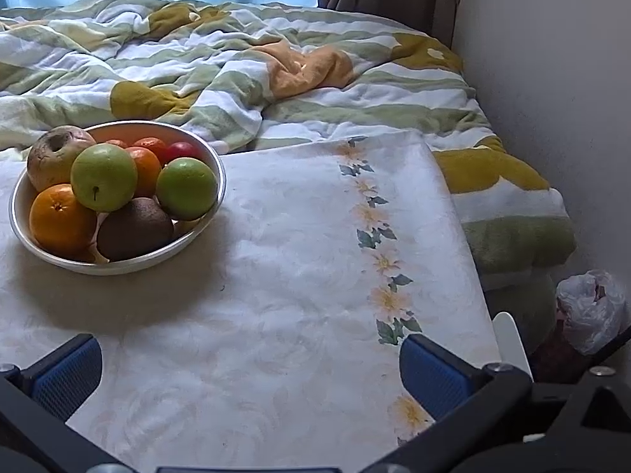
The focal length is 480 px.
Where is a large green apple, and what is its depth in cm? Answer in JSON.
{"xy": [104, 173], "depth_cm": 34.7}
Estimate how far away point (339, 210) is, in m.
0.441
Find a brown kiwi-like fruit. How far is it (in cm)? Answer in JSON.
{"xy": [139, 227], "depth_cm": 36.3}
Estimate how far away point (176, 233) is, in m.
0.385
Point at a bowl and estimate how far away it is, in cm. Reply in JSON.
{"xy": [125, 130], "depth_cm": 47.7}
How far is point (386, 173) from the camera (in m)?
0.481
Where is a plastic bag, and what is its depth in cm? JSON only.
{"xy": [591, 302], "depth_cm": 66.8}
